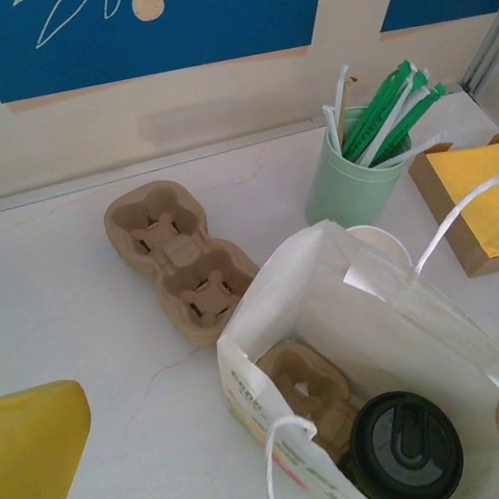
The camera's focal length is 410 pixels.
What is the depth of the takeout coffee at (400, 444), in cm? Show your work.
Physical span: about 8.9 cm
Opposite edges: (349, 444), (461, 444)
Span in pixels = 461 - 349 = 112 px
Depth = focal length * physical span / span in pixels = 410 * 8.9 / 112 = 32.6 cm
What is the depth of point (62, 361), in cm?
46.0
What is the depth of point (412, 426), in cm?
32.7
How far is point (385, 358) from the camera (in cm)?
36.9
